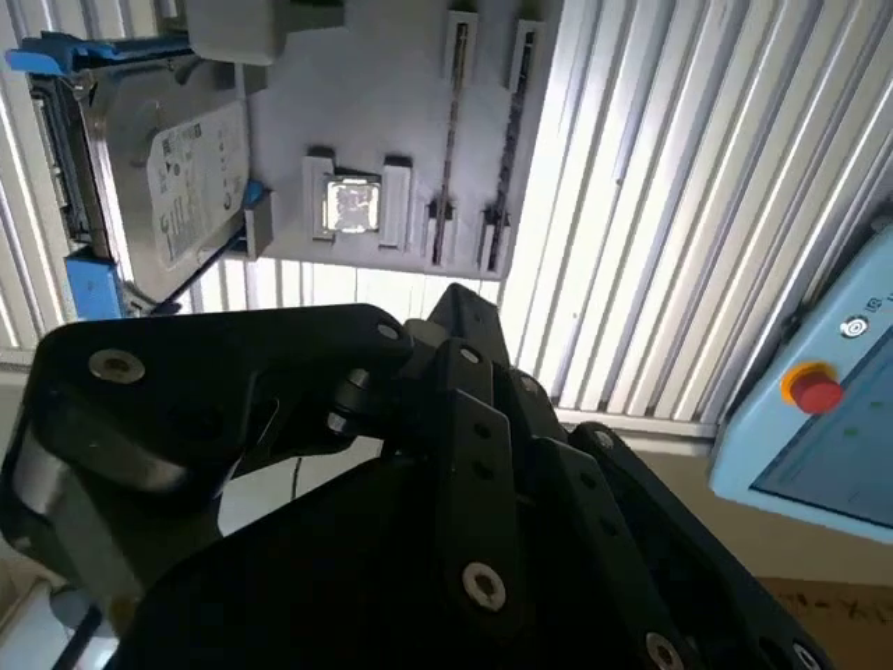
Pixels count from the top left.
[INFO] the silver processor chip seen at [352, 196] measured width (metres): 0.032
